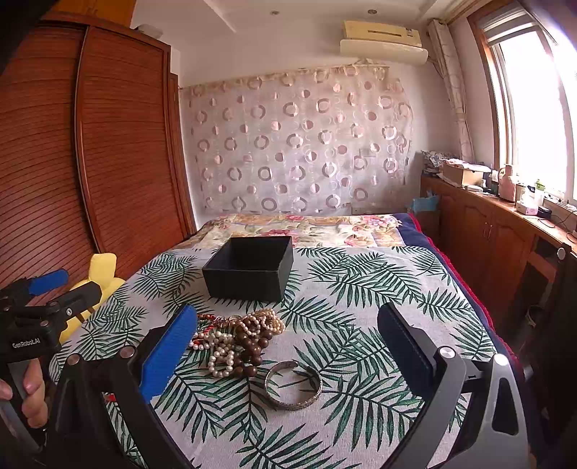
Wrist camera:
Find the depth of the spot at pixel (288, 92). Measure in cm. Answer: approx. 179.3cm
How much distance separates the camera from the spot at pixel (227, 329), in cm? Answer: approx. 29.0cm
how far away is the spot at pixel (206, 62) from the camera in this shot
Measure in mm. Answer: approx. 1717mm
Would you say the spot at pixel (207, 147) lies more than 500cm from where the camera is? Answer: no
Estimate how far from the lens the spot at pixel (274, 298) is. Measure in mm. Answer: approx. 335mm
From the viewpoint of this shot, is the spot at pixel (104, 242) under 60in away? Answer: yes
